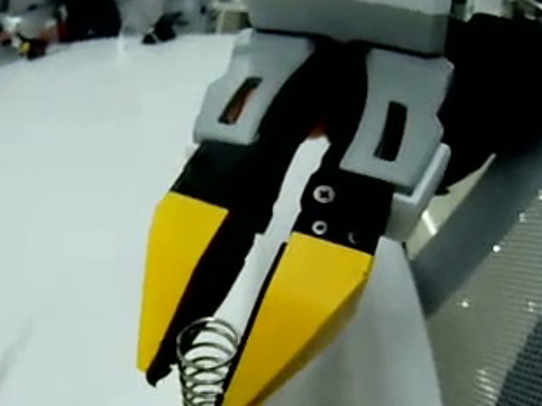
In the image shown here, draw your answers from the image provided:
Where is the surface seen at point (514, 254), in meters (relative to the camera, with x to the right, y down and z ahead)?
(0.172, 0.030, 0.216)

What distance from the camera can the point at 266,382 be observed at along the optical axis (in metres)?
0.073

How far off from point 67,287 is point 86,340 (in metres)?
0.052

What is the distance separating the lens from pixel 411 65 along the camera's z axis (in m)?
0.117

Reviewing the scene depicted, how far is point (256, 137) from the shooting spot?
0.109 meters

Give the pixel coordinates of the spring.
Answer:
[207, 370]

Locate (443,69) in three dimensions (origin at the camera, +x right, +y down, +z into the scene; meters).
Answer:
(0.062, -0.047, 0.115)

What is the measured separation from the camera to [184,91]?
63.9cm

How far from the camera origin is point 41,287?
0.222 metres

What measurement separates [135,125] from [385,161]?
0.461 meters

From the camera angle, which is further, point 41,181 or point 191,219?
point 41,181

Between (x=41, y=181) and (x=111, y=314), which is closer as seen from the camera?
(x=111, y=314)

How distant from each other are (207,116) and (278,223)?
0.676 ft

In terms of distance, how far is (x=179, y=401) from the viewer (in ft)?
0.558

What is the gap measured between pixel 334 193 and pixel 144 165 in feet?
1.090

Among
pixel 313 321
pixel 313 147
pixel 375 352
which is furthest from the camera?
pixel 313 147

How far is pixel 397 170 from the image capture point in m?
0.095

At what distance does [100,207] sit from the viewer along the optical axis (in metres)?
0.313
